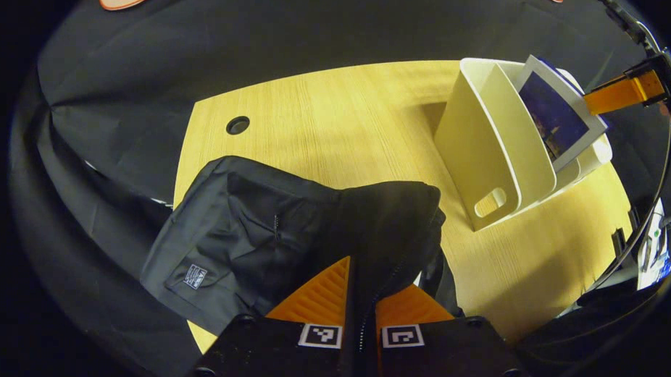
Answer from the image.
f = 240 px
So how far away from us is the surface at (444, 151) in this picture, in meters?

about 0.385 m

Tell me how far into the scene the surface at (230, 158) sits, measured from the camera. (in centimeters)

about 35.1 cm

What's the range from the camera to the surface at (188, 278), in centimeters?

about 26.8 cm

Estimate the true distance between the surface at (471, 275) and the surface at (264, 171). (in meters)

about 0.384 m

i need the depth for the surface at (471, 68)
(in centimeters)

about 26.7 cm

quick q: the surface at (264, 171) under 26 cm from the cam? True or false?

false

